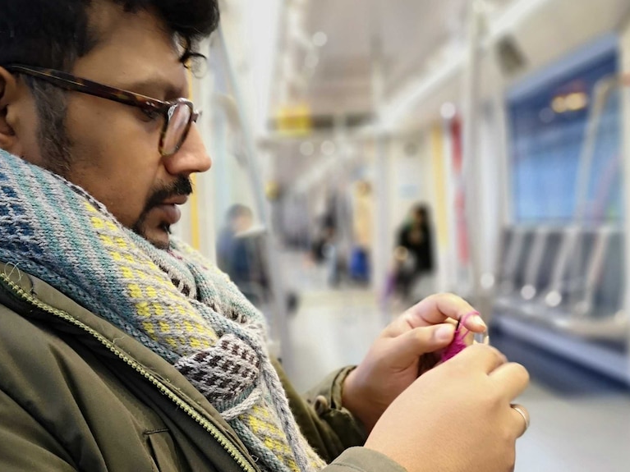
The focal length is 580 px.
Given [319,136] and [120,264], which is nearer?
[120,264]

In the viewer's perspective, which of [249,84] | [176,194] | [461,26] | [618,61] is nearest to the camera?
[176,194]

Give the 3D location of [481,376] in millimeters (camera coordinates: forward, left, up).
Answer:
(667, -193, -163)

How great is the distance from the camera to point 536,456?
7.92 feet

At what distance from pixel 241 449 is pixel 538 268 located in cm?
562

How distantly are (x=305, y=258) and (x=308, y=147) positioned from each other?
6853mm

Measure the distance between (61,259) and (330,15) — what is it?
199 inches

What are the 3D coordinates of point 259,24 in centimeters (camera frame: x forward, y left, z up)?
(539, 51, 197)

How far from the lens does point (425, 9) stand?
207 inches

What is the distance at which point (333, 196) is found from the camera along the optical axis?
36.4 feet

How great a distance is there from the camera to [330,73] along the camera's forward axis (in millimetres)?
7741

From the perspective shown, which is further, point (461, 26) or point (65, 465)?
point (461, 26)

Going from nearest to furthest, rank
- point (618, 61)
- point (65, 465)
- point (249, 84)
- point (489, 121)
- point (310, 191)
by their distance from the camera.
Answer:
point (65, 465), point (249, 84), point (618, 61), point (489, 121), point (310, 191)

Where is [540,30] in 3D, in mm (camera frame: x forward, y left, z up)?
(4141, -1624, 1476)

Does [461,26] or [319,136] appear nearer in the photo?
[461,26]

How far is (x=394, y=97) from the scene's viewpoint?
957 cm

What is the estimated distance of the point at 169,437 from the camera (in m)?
0.59

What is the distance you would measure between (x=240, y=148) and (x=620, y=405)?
2.89 m

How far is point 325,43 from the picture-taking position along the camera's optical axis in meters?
6.23

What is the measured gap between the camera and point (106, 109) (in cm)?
66

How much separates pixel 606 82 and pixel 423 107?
3277mm

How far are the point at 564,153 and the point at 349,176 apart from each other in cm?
437

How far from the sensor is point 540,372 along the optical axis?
4262 millimetres
